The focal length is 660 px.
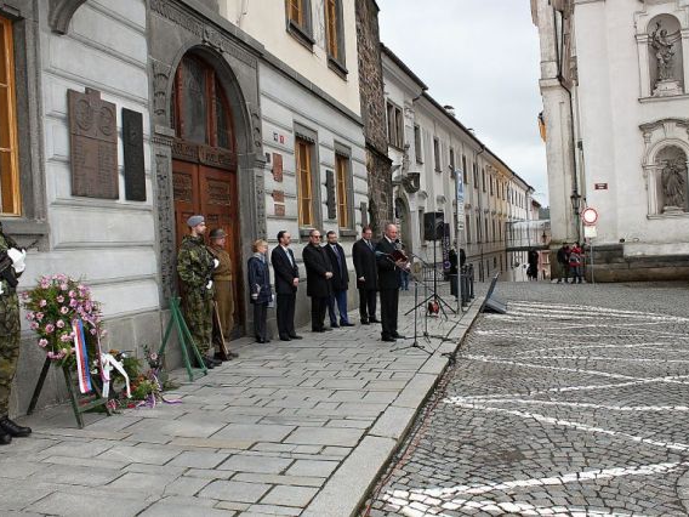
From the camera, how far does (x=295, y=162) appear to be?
11.9 metres

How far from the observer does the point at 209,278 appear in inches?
305

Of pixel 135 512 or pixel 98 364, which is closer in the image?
pixel 135 512

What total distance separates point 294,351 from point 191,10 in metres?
4.64

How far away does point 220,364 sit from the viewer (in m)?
7.97

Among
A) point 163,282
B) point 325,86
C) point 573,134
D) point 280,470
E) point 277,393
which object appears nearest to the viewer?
point 280,470

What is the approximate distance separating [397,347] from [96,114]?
4753 mm

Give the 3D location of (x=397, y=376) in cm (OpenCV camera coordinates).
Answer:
(56, 125, 697)

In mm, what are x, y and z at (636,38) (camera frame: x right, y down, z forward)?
(9859, -7439, 22134)

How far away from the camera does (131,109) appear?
7232mm

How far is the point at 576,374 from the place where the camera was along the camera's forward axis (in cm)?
722

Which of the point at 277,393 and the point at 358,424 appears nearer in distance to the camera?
the point at 358,424

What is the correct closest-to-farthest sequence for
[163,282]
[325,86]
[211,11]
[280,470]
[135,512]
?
[135,512], [280,470], [163,282], [211,11], [325,86]

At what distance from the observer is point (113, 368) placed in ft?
19.0

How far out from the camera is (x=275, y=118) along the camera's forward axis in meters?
11.1

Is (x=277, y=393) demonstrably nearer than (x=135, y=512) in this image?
No

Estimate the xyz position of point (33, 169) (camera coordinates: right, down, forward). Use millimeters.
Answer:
(-2725, -781, 5836)

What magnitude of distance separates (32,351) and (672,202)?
21.5 meters

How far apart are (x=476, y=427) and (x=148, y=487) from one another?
260cm

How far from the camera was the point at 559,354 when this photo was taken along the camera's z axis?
8.54 metres

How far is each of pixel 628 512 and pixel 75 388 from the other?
443 cm

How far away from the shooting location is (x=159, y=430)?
5.14m

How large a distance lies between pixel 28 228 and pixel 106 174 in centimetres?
125
